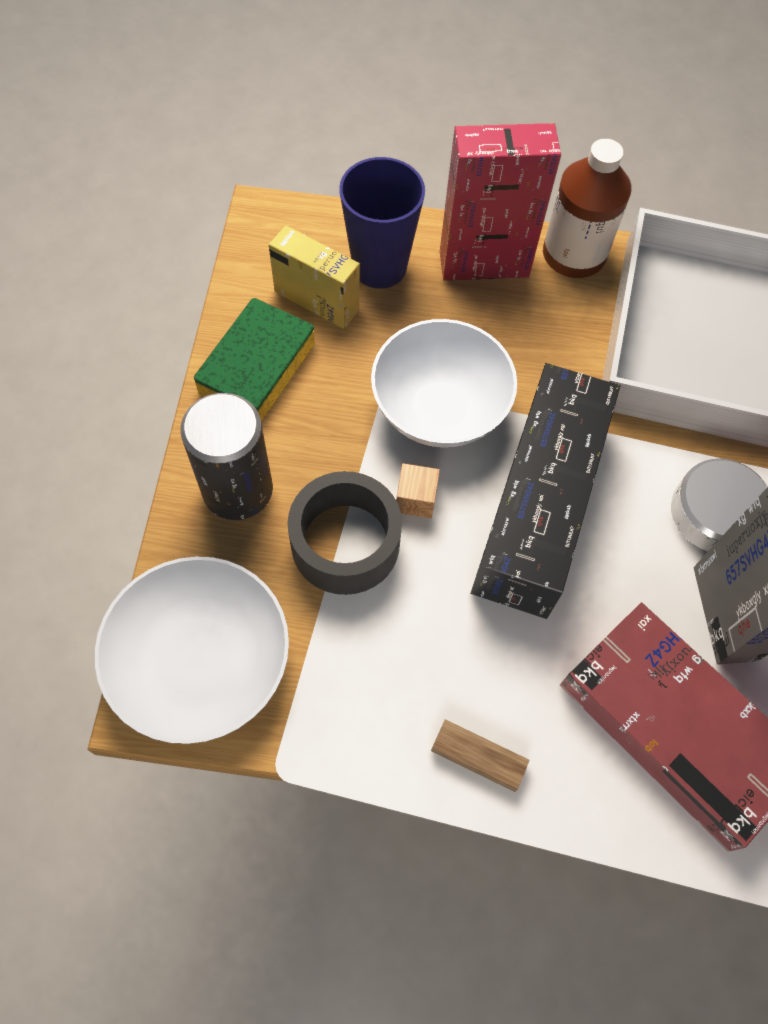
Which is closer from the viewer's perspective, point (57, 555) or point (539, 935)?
point (539, 935)

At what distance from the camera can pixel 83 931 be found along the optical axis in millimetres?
1375

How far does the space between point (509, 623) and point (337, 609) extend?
153 millimetres

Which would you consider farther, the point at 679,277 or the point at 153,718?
the point at 679,277

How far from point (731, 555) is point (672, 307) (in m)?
0.32

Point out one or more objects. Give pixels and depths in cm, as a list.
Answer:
- block (417,490): 82.3 cm
- bowl (191,650): 78.9 cm

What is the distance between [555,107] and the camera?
211.7 centimetres

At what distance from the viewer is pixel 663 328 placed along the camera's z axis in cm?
94.5

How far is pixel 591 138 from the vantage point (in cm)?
207.9

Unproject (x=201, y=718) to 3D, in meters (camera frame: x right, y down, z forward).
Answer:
(-0.151, 0.171, 0.758)

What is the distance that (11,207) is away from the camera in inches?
76.81

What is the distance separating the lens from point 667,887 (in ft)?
4.67

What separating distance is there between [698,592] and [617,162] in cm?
40.6

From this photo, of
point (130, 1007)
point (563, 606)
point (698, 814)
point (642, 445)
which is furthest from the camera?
point (130, 1007)

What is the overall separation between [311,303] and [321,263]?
0.06 metres

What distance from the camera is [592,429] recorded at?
81.3 cm

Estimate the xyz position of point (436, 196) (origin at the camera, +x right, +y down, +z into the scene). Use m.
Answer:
(0.114, -0.687, 1.995)

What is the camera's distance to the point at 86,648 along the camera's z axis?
1.56m
